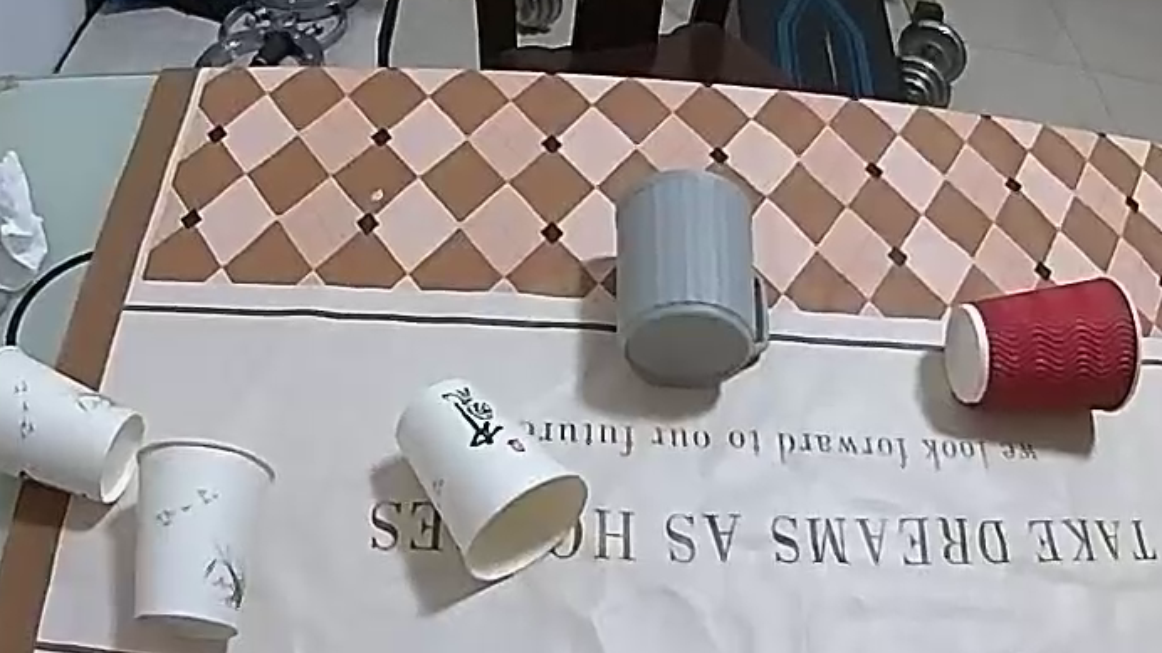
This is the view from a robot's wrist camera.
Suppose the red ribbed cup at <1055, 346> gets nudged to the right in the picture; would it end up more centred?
no
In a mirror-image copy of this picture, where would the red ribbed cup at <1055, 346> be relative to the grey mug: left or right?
left
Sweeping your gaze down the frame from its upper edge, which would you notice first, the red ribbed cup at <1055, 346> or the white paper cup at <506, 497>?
the red ribbed cup
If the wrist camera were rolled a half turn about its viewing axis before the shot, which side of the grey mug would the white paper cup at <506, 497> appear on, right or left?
right
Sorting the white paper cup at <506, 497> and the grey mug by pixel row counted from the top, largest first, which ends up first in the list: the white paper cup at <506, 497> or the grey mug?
the white paper cup
